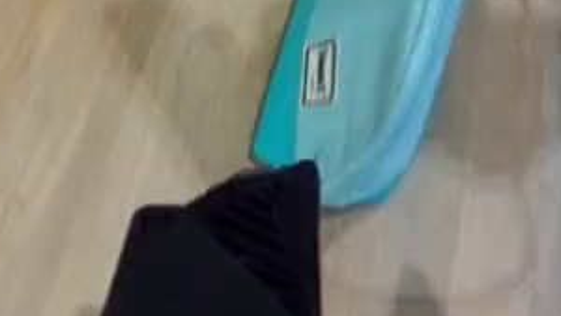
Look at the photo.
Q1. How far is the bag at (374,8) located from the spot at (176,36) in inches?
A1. 4.6

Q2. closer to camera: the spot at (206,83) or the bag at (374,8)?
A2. bag at (374,8)

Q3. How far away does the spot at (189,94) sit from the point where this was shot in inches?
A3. 13.8

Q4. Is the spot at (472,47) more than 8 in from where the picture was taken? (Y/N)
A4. Y.

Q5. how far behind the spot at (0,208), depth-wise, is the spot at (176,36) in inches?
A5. 2.2

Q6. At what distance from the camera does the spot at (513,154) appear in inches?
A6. 15.2

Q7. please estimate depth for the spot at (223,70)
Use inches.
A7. 14.2

